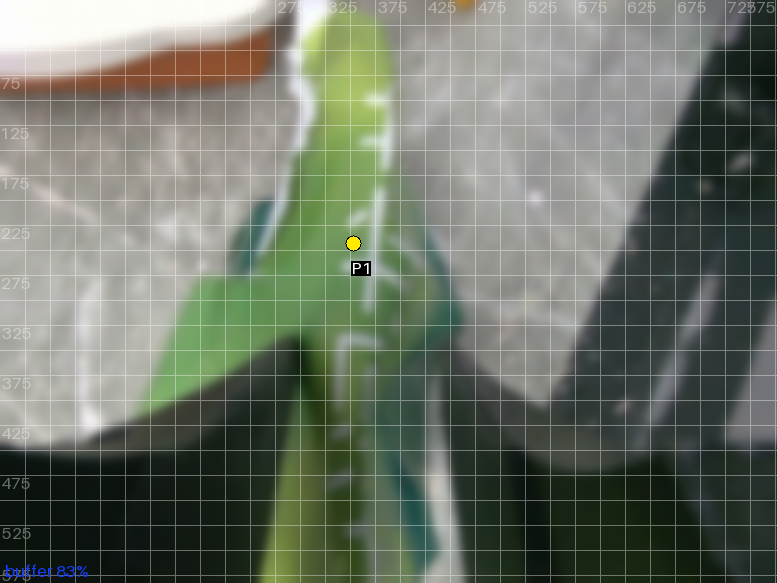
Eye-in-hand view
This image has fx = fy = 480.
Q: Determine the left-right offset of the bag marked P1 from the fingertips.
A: 5 millimetres to the left, approximately.
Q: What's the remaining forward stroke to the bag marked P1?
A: Roughly 24 millimetres ahead of the tips.
